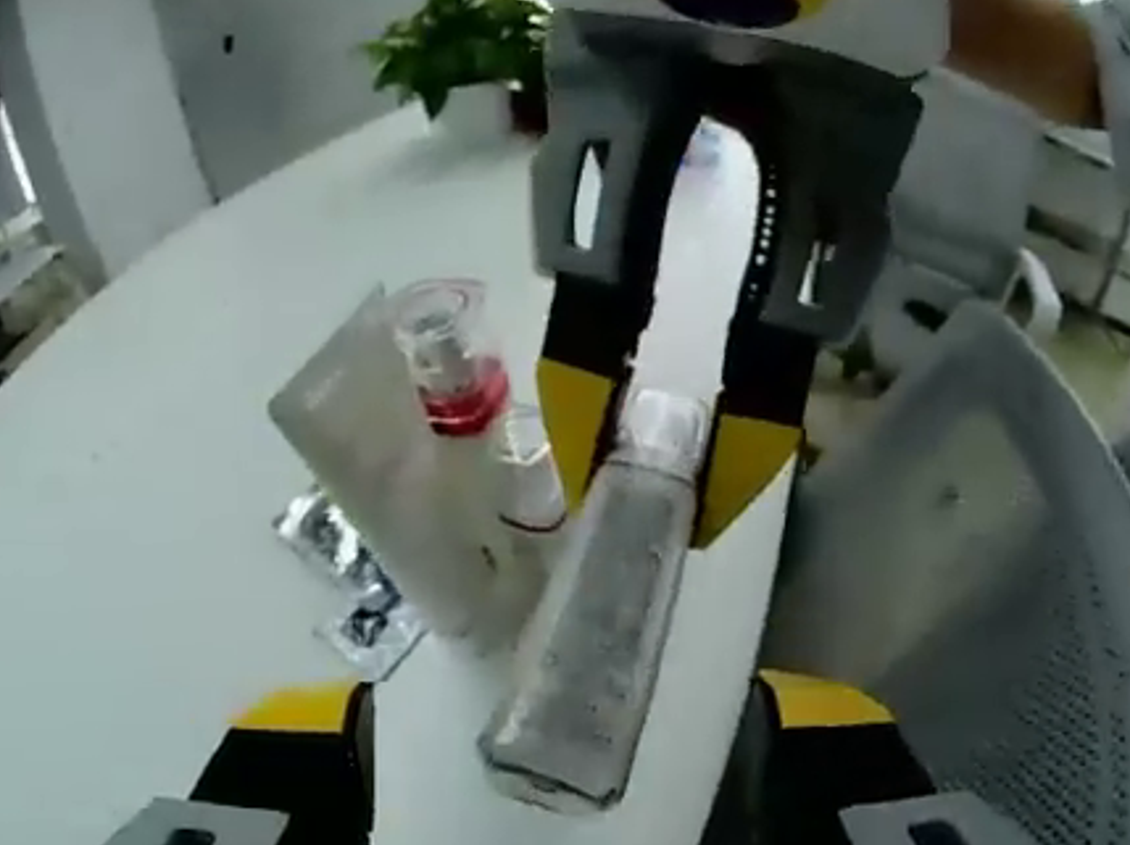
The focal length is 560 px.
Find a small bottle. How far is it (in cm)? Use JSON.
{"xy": [562, 733], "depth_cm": 8.8}
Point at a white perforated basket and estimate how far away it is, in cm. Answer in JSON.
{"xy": [973, 562], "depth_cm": 17.4}
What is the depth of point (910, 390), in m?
0.235
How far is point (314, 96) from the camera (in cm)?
219.7
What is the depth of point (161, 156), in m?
1.917
